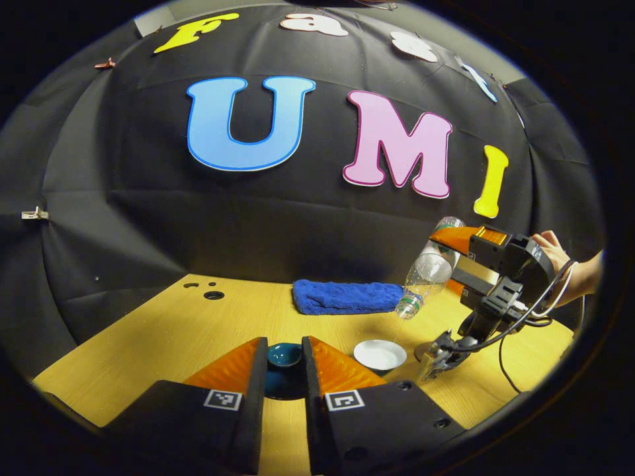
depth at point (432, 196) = 559 mm.
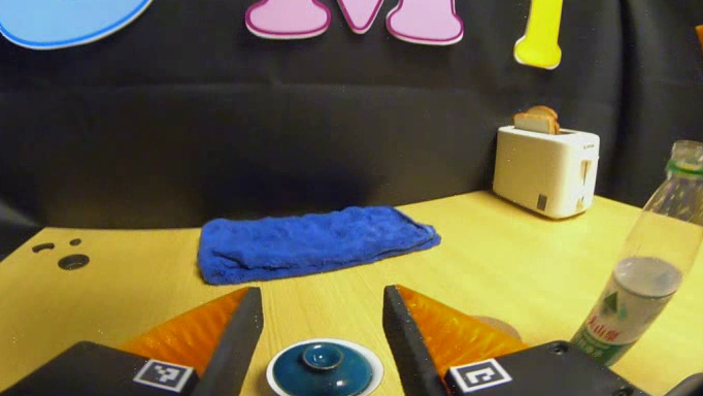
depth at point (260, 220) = 521 mm.
